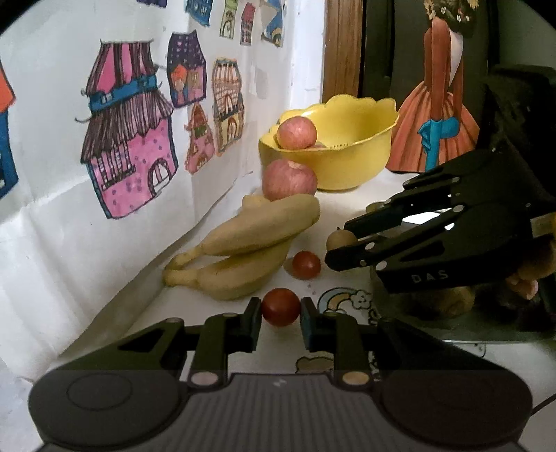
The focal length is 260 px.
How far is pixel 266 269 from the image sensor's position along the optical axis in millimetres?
197

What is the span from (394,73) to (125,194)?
84.3 cm

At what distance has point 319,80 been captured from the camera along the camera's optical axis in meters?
0.479

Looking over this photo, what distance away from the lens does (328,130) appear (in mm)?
451

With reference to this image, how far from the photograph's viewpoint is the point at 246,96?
11.34 inches

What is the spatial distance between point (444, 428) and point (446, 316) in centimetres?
16.2

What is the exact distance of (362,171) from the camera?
0.349 metres

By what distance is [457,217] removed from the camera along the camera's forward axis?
121mm

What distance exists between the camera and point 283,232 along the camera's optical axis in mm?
193

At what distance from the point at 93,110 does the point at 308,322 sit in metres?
0.159

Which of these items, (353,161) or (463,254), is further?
(353,161)

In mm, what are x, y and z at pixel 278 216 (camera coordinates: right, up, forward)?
(-1, 20, 191)

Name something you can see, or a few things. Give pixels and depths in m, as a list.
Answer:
- metal tray (486, 336): 0.156 m

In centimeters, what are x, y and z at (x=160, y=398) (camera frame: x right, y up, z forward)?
(-2.9, -3.7, 4.9)

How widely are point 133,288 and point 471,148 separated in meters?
1.311

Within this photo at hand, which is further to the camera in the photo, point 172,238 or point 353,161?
point 353,161

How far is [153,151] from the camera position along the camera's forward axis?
15.5 cm

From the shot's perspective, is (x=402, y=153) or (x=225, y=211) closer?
(x=225, y=211)
